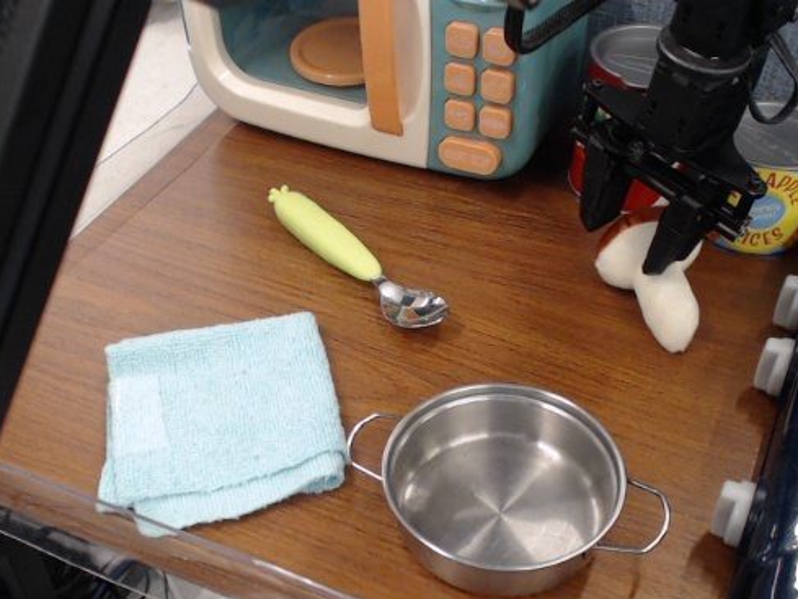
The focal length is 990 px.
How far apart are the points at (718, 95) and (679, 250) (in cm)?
7.3
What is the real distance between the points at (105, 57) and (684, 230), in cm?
34.7
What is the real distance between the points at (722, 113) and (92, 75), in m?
0.350
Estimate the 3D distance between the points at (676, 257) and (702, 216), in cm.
2.7
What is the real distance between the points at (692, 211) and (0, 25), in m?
0.355
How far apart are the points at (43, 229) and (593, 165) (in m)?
0.360
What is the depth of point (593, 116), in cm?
48.6
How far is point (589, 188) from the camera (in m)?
0.493
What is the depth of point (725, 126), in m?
0.458
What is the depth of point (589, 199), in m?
0.498
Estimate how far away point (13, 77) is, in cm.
15.4
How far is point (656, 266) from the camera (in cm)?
48.6
